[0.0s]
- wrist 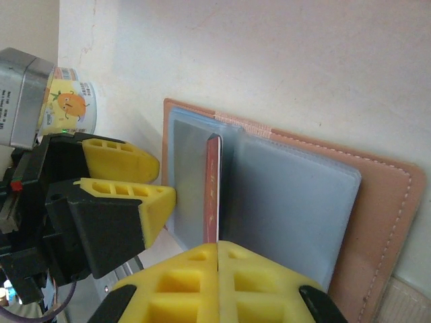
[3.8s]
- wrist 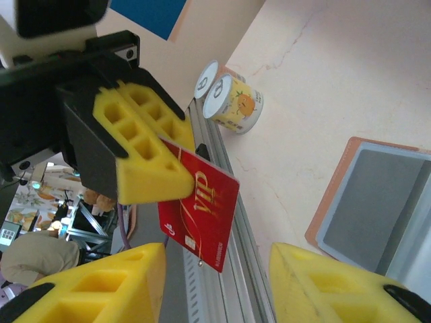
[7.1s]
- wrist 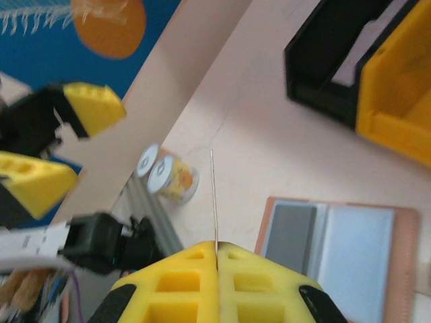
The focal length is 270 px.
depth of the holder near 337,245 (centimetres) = 24.5
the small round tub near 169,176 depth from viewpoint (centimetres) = 44.9
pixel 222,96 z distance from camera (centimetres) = 55.5
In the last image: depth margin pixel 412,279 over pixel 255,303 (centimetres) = 14.0
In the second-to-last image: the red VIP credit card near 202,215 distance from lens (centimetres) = 14.4
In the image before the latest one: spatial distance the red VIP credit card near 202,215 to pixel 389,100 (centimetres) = 19.6
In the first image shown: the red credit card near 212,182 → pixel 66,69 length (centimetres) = 38.2
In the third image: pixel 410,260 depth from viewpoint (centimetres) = 20.3
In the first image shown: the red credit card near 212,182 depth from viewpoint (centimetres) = 13.1
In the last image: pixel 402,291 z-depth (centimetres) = 19.8
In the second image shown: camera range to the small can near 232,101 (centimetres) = 37.6
